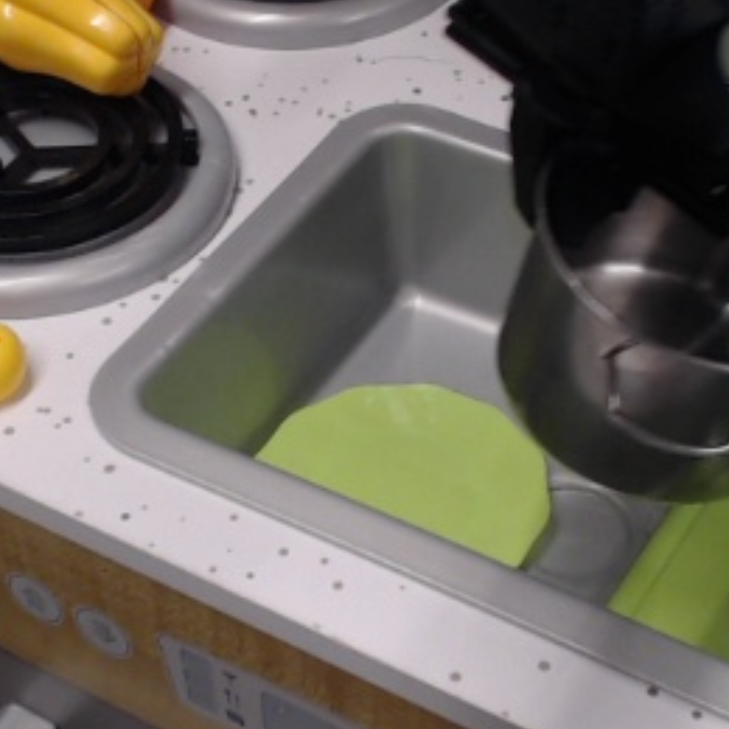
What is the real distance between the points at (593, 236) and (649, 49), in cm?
6.7
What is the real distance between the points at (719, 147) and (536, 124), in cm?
5.5
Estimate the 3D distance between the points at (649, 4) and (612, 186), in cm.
5.9
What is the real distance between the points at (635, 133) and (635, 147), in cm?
0.4
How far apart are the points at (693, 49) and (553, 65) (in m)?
0.036
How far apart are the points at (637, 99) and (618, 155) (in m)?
0.017
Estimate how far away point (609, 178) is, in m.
0.440
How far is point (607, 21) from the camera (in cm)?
40.7
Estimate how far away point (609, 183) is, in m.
0.441
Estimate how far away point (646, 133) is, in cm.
43.2
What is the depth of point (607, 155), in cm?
43.5
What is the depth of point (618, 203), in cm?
44.7
